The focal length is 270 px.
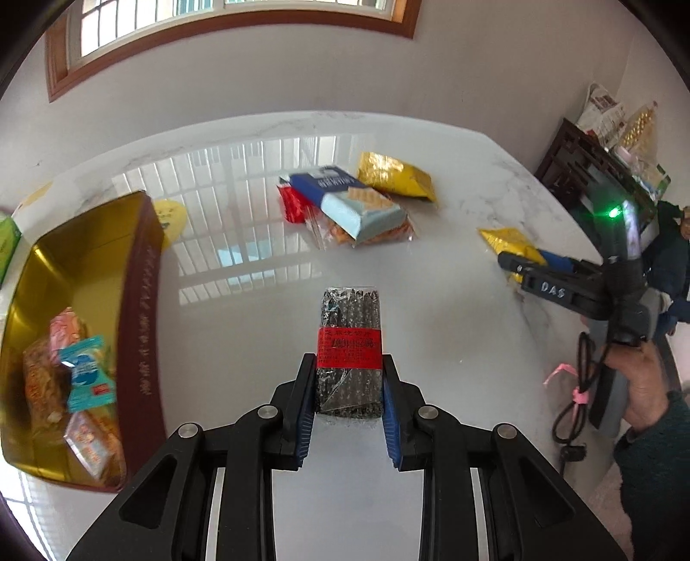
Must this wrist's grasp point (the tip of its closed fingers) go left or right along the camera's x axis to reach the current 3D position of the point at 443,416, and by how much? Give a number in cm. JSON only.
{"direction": "right", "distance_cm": 3.1}

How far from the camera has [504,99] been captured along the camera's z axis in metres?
1.002

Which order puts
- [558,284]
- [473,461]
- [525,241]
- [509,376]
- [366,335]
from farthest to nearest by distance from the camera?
1. [525,241]
2. [509,376]
3. [558,284]
4. [366,335]
5. [473,461]

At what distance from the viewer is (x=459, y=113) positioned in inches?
42.05

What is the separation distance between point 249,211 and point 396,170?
0.558 ft

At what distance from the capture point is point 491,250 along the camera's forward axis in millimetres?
260

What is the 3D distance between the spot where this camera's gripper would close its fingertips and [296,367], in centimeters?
4.8

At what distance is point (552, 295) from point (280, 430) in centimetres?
20.6

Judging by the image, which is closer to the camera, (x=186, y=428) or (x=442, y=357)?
(x=186, y=428)

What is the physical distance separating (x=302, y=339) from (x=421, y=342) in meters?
0.086

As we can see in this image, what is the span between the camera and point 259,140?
0.339 metres

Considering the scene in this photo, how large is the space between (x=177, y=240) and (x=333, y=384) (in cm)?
20.8

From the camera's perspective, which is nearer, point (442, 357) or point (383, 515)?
point (383, 515)

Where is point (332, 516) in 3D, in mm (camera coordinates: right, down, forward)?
(-8, 130, 112)

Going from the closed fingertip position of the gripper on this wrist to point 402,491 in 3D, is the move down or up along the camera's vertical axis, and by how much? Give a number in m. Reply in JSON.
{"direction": "down", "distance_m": 0.086}

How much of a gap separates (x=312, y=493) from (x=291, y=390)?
3.33 inches

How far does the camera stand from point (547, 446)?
0.142 m

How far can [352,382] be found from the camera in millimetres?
102

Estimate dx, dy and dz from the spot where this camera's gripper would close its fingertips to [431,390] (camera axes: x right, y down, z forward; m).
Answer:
(0.058, 0.032, 0.035)

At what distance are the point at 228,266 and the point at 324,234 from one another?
8.9 cm

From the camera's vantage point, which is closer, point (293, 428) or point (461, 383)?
point (293, 428)

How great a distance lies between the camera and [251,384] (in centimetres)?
15.3

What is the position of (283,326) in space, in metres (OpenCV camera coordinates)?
(-0.043, 0.024, 0.179)

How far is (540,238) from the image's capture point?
11.75 inches

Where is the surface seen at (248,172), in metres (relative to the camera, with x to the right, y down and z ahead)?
(-0.118, -0.145, 0.283)

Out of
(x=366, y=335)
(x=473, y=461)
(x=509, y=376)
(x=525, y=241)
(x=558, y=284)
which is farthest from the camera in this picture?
(x=525, y=241)

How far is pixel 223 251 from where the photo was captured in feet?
0.686
